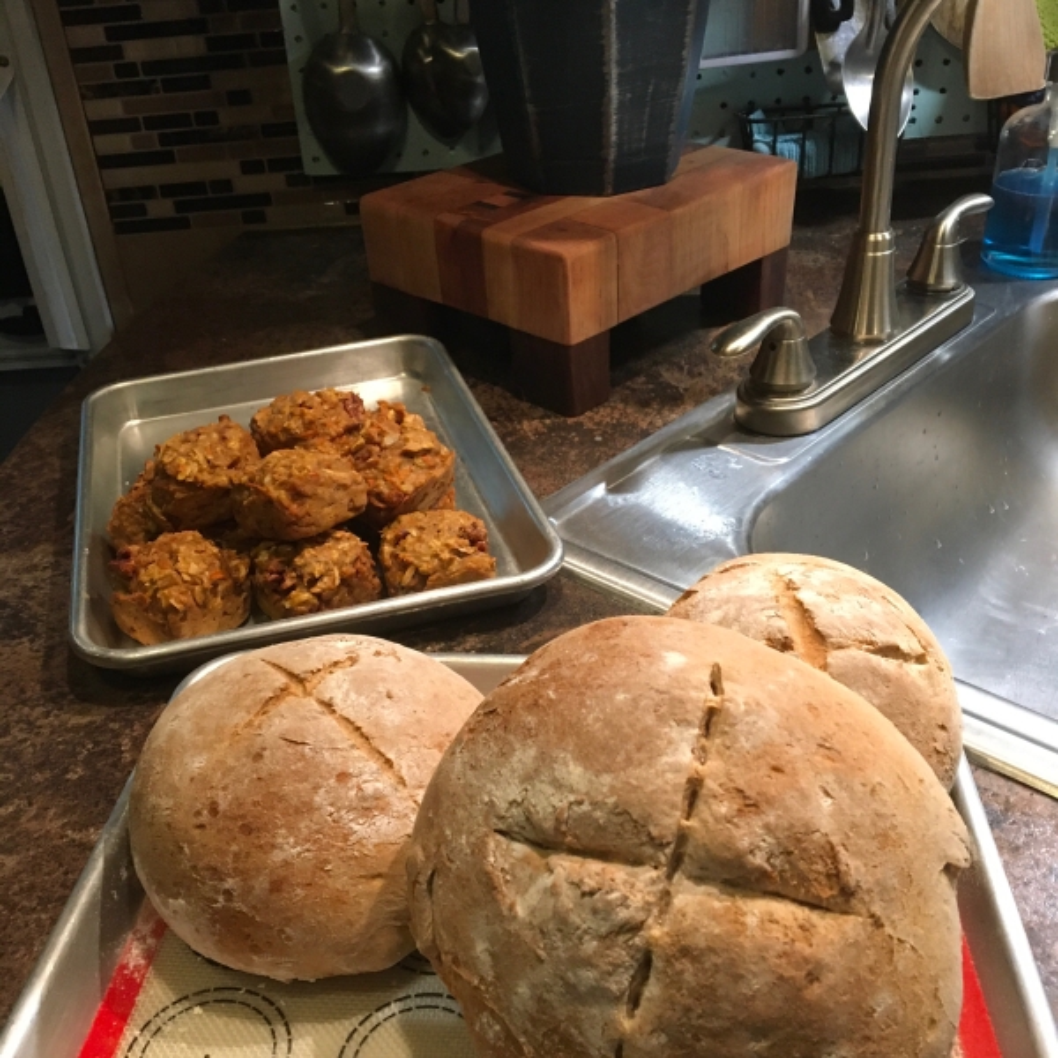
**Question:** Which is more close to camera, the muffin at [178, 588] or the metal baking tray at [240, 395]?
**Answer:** The muffin

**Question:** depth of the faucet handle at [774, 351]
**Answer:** 0.934 meters

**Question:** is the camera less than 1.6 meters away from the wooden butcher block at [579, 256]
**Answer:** Yes

